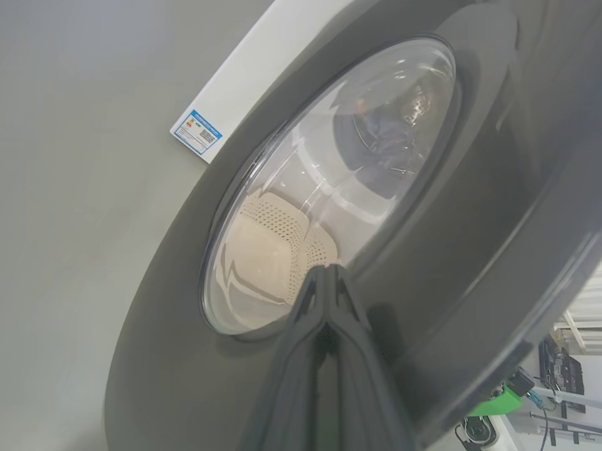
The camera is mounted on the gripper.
Depth to point (127, 209), please. Report lengths in inches. Just the number. 22.8
From this vantage point, how far off is point (227, 116), in inches? Just the number. 21.9
Along the viewing direction, how far away is point (22, 105), in inches? Just the number. 20.3
depth of point (209, 102)
Report lengths in inches. Just the number. 21.3
the depth at point (22, 89), in inches? Just the number. 20.4
Give the depth of point (47, 170) relative to the camera. Report lengths in inches. Just the number. 20.5
how far away is point (22, 105) from point (22, 89)
Report lengths in inches. Just the number. 1.1
